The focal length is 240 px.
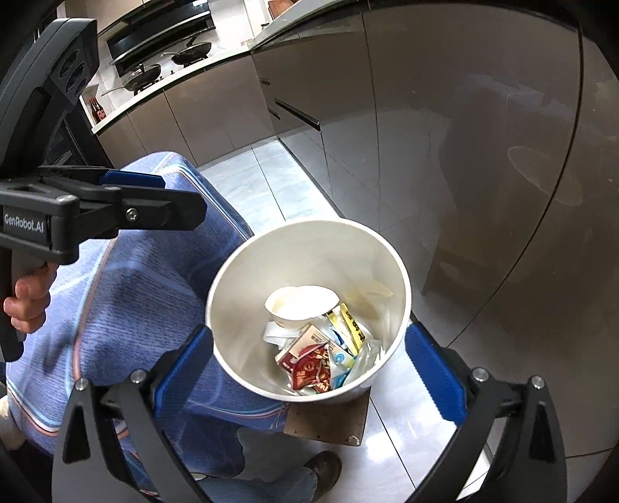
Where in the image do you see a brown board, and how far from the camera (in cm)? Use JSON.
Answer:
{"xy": [329, 420], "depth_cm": 32.9}

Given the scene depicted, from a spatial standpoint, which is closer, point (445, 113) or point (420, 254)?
point (445, 113)

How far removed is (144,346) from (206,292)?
0.112 m

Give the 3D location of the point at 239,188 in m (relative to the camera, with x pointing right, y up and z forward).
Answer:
(-0.408, 0.390, 1.285)

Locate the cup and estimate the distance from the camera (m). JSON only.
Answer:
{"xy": [300, 301], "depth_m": 0.280}

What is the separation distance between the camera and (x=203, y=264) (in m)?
0.251

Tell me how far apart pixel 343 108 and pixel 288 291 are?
0.442 meters

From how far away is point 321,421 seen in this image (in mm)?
329

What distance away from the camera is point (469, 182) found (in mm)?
245

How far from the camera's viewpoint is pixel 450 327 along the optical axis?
1.378 ft

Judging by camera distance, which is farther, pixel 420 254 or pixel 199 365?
pixel 420 254

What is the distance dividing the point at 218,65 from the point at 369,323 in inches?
66.19

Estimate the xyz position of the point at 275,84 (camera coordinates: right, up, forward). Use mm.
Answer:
(-173, 841, 939)

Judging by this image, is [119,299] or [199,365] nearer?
[199,365]

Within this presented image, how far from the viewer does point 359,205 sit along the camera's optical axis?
26.58 inches

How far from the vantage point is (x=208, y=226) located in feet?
0.826

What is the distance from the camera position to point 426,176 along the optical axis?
0.328 meters

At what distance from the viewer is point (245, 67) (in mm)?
1168

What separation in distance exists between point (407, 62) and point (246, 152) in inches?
62.79

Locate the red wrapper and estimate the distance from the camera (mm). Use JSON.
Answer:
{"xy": [312, 367], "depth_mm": 282}
